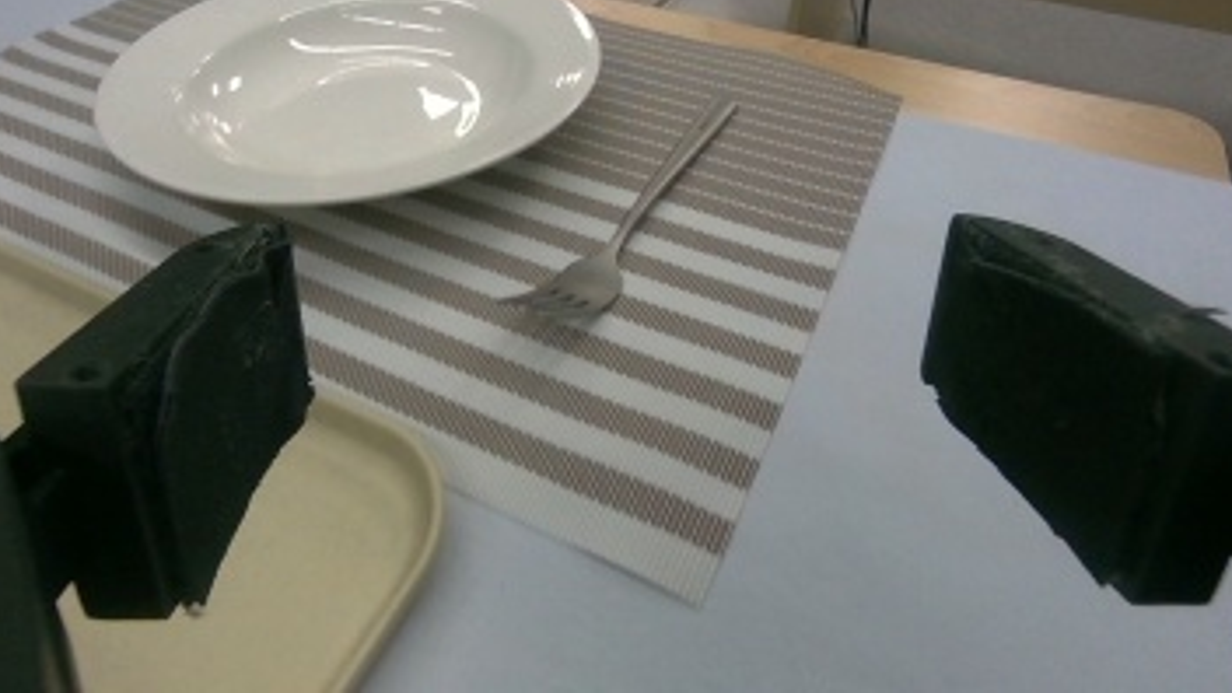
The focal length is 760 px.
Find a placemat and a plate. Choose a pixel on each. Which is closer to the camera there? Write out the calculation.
Placemat: pixel (596, 421), depth ≈ 23.3 cm
Plate: pixel (358, 78), depth ≈ 37.5 cm
Comparison: 23.3 < 37.5
Closer: placemat
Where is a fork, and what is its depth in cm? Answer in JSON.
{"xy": [575, 295], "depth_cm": 27.2}
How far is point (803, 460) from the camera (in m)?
0.223
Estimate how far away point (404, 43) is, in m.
0.390
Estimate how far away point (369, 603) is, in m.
0.189
